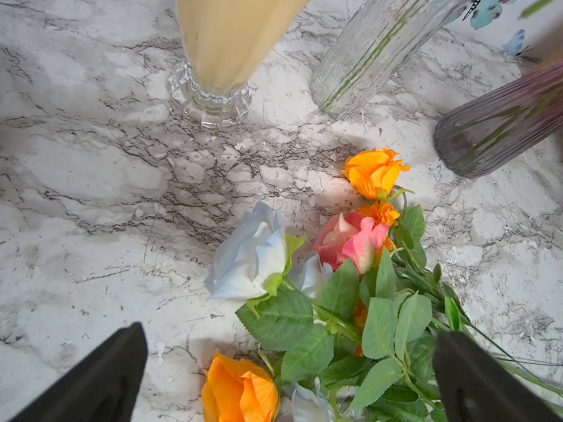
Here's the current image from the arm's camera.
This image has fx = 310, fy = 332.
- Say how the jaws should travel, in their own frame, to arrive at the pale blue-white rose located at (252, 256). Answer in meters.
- Left 0.024 meters, down 0.054 meters, forward 0.097 meters.
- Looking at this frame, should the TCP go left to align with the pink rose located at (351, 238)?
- No.
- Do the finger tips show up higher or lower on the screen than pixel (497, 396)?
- Higher.
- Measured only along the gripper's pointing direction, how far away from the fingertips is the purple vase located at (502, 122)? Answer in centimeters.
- Approx. 30.3 centimeters.
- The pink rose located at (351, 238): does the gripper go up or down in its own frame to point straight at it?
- Down.
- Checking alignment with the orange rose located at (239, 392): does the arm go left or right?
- Left.
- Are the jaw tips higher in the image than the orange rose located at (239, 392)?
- Yes.
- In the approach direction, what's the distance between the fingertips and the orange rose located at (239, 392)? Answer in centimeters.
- Approx. 7.2 centimeters.
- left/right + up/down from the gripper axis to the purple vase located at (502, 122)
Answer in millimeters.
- Right 263 millimeters, down 39 millimeters.
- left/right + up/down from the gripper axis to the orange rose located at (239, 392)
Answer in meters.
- Left 0.036 meters, down 0.153 meters.
